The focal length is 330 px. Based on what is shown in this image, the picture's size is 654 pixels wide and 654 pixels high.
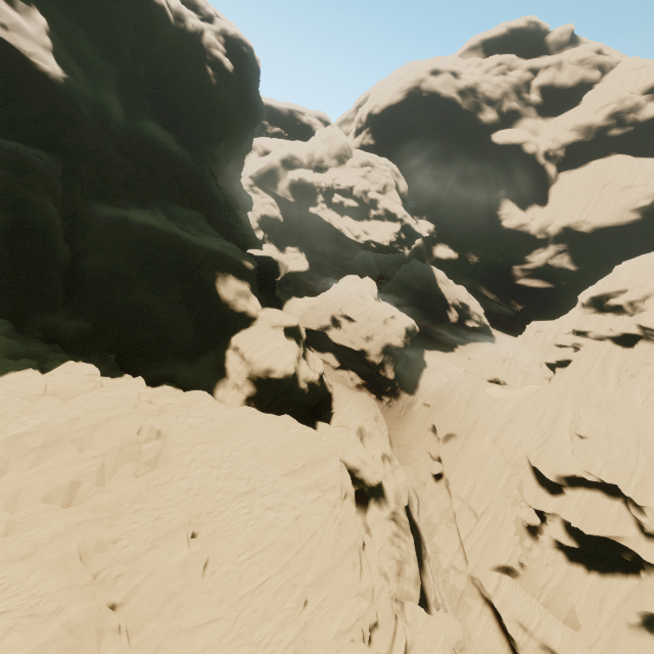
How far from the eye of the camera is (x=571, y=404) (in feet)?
114

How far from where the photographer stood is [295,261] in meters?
62.7

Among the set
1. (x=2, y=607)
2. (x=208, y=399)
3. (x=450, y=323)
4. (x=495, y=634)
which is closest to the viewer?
(x=2, y=607)

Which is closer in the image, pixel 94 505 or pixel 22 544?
pixel 22 544

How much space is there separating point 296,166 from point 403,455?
61768 millimetres

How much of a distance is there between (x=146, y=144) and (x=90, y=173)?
6.00 m

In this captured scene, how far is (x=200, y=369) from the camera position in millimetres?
26438

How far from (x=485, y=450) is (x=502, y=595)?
39.0ft

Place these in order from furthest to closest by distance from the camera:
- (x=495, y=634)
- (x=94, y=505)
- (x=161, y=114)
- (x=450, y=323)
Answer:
(x=450, y=323)
(x=161, y=114)
(x=495, y=634)
(x=94, y=505)

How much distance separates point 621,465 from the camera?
25.1m

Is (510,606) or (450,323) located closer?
(510,606)

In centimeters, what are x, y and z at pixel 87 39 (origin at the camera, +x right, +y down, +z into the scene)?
(-2001, -2403, 2731)

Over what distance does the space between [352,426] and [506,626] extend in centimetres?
1777

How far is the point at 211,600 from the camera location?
1220cm

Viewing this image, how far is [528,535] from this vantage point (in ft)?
89.0

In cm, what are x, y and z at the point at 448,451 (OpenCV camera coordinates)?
(1279, 1311, 3453)

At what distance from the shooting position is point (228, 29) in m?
39.3

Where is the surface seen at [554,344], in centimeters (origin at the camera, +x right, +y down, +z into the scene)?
(3446, 271, 4956)

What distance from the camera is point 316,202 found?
66.0m

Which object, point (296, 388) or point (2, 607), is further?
point (296, 388)

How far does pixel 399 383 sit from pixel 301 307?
21066 millimetres

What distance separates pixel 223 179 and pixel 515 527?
158ft

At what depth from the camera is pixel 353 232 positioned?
59500mm
